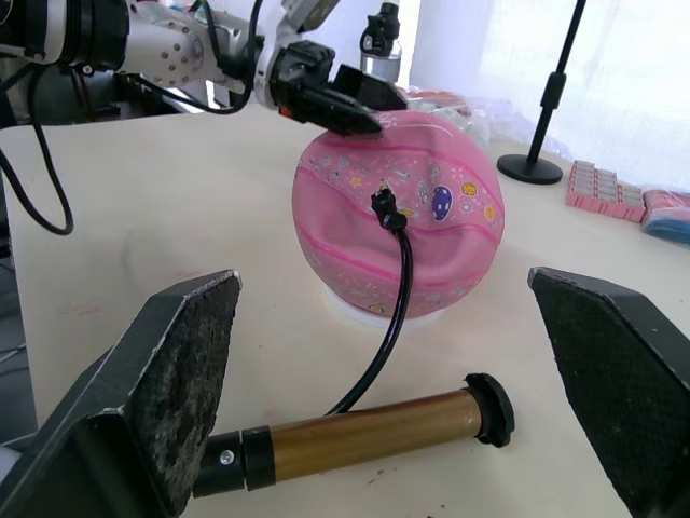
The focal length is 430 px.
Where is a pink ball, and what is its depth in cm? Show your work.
Pixel: (442, 180)
Edge pixels: (302, 249), (496, 181)
Apparent size = sqrt((496 - 302)^2 + (249 - 181)^2) = 206 px
Real size ≈ 15.5 cm
Depth = focal length * real size / apparent size = 430 * 15.5 / 206 = 32.4 cm
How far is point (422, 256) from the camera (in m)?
0.301
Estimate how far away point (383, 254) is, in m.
0.308
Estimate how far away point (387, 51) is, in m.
0.810
